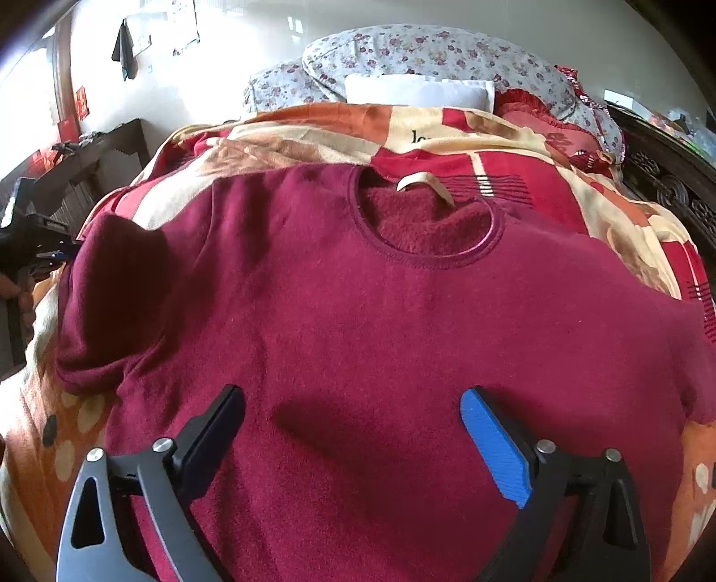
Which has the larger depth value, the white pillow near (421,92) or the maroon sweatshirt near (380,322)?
the white pillow
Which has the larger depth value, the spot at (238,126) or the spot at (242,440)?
the spot at (238,126)
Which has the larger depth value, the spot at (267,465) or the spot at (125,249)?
the spot at (125,249)
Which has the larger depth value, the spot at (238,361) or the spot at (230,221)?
the spot at (230,221)
